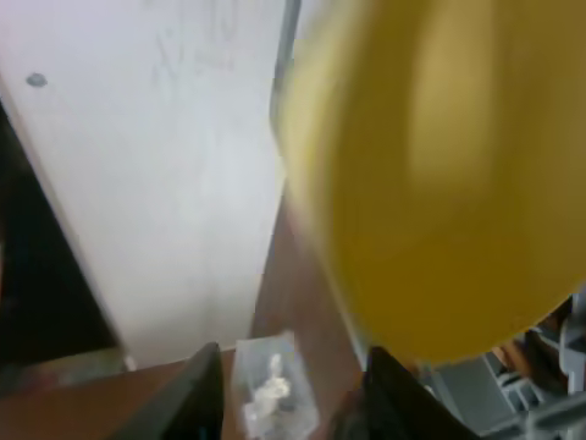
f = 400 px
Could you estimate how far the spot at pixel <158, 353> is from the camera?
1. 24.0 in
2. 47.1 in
2
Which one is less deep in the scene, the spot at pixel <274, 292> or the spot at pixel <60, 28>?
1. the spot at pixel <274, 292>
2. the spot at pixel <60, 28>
2
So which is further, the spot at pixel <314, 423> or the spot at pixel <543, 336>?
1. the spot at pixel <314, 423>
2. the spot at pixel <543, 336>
1
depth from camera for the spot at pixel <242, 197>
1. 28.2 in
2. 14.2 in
1
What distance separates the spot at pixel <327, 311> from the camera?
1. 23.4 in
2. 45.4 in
1
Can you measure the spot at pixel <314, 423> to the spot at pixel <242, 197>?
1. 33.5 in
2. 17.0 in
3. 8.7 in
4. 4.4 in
2
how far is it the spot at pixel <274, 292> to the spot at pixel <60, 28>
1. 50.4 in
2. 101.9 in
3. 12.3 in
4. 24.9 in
4
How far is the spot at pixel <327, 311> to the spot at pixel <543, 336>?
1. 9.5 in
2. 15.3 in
2
